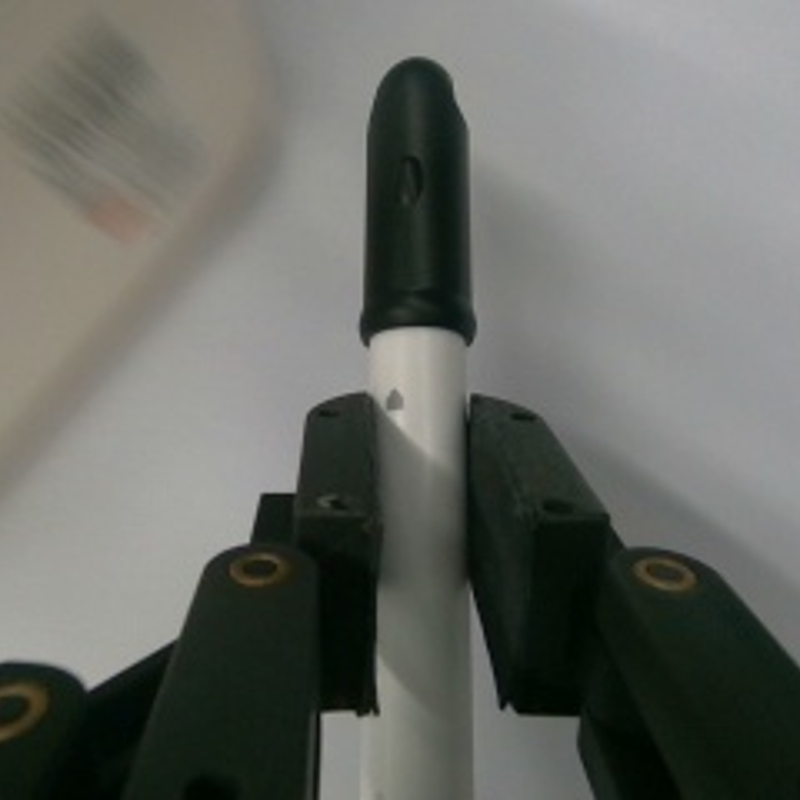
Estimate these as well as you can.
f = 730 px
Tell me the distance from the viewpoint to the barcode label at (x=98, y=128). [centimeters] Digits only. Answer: 12.1
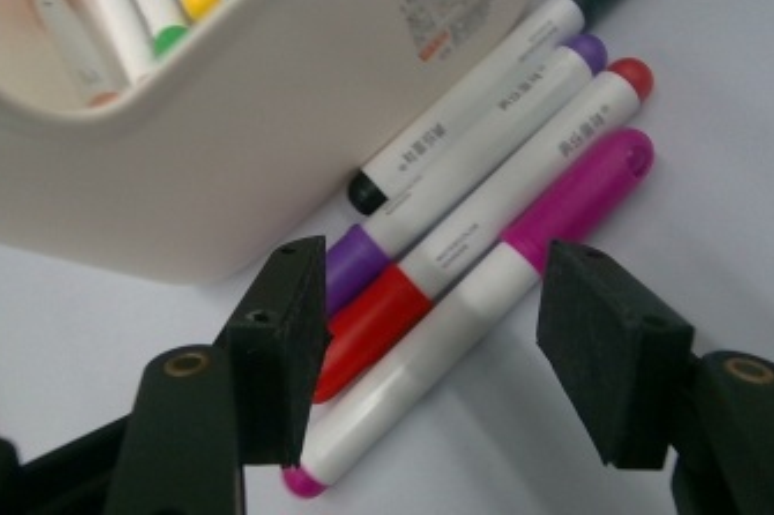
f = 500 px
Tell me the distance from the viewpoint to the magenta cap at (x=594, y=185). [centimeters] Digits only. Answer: 13.0
